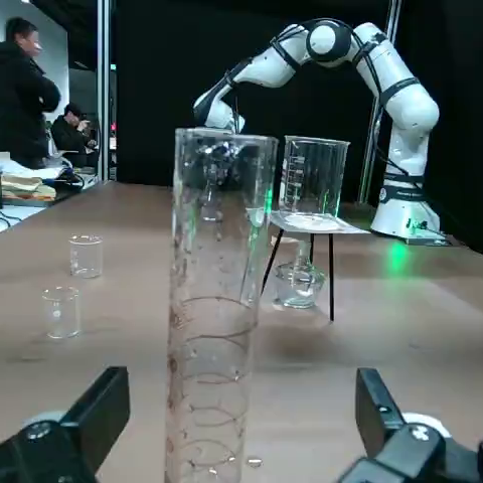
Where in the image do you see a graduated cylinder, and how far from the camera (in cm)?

(219, 303), 12.6 centimetres

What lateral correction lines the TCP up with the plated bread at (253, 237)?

The camera can't see the plated bread from here.

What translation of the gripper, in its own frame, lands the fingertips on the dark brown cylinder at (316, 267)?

I can't see the dark brown cylinder here.

